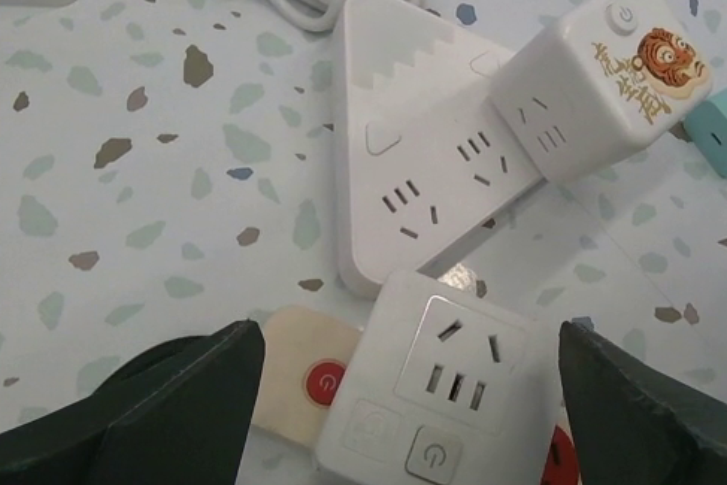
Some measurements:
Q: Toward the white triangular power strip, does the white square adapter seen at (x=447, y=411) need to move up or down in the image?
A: up
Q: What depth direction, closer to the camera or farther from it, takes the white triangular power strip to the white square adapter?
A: closer
